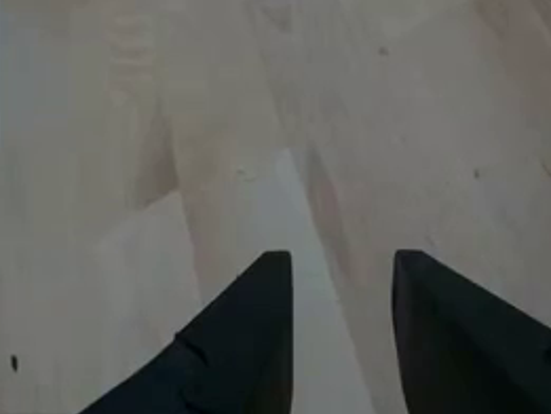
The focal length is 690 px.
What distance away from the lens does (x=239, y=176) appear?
0.230 meters

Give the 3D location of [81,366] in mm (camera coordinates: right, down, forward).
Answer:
(-65, 53, 232)

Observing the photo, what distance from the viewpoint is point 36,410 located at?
0.770ft

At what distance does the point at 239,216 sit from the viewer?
0.733 ft

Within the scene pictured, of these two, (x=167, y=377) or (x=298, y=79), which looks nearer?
(x=167, y=377)

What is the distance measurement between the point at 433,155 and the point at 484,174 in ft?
0.054

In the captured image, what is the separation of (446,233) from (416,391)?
99mm

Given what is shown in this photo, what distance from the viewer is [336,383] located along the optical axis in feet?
0.613

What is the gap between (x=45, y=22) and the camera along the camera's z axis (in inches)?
12.73

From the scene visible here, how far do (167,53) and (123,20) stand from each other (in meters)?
0.039

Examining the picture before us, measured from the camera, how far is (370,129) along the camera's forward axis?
0.211 metres

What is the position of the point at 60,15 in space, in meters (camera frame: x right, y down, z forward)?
(-0.102, -0.091, 0.320)

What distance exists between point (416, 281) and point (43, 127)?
23.7 cm

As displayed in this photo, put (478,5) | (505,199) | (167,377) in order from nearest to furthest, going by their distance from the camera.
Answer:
(167,377), (505,199), (478,5)

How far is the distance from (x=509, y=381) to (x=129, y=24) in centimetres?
25.8

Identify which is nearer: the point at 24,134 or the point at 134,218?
the point at 134,218

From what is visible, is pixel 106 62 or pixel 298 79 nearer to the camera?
pixel 298 79

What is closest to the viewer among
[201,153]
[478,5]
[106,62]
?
[478,5]

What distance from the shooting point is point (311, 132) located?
0.728 ft

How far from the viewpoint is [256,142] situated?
0.231 metres

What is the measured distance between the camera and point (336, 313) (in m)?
0.194

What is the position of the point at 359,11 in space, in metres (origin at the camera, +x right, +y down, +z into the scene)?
(0.029, -0.067, 0.231)

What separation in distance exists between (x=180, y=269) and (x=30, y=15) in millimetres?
180
